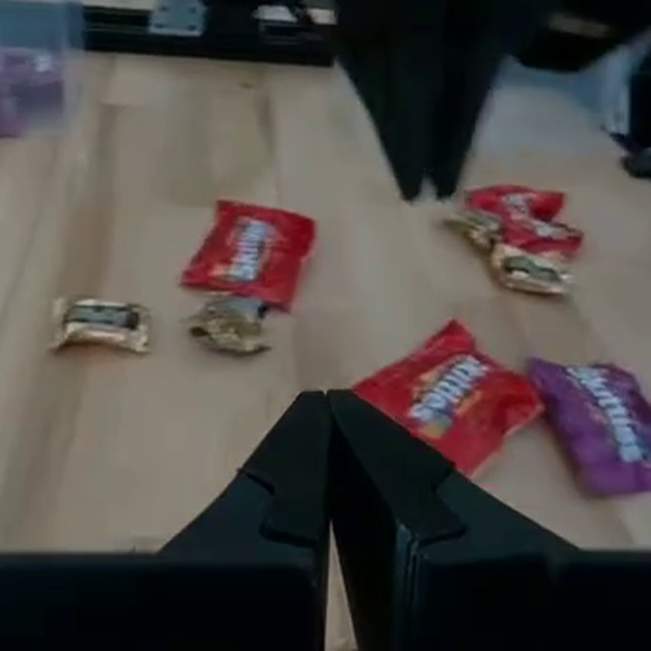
To grasp the red packet at (247, 262), the jaws have to slide left.
To face the purple packet at (629, 461) head-on, the hand should translate 16.9 cm right and 11.5 cm down.
The red packet at (247, 262) lies ahead of the gripper tips, along the gripper axis, by 26.6 cm.
